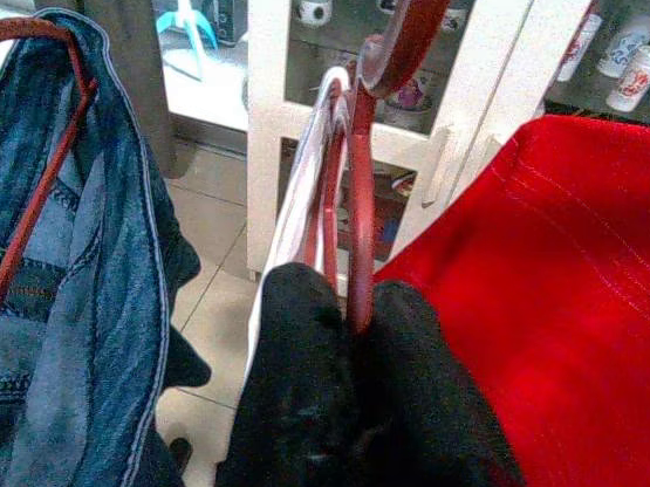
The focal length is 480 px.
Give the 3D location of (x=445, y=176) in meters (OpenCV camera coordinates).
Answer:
(0.184, -0.103, 0.728)

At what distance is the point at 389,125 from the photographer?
0.76 meters

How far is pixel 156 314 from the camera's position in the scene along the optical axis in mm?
197

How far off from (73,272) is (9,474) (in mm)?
87

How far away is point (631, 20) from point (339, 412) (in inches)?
29.35

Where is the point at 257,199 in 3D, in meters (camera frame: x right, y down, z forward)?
(-0.131, -0.084, 0.901)

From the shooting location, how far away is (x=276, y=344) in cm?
6.8

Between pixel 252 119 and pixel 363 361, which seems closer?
pixel 363 361

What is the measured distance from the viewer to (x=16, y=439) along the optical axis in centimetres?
18.8

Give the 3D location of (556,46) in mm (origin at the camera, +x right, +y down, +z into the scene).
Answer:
(277, -236, 573)

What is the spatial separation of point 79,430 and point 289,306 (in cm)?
15.7

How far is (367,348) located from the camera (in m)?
0.08

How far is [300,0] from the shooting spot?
698 mm

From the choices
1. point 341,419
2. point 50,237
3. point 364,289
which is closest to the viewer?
point 341,419

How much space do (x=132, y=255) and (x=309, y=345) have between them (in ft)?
0.54

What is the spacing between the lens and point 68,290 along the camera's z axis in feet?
0.71

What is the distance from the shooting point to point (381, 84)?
0.246 ft

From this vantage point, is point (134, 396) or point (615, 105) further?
point (615, 105)

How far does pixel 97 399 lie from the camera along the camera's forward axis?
7.32 inches

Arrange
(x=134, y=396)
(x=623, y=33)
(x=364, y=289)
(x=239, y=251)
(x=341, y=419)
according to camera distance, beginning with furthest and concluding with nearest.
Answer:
(x=239, y=251)
(x=623, y=33)
(x=134, y=396)
(x=364, y=289)
(x=341, y=419)

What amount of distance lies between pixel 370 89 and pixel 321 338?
0.04 m

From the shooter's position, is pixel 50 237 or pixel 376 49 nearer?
pixel 376 49

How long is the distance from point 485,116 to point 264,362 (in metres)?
0.66
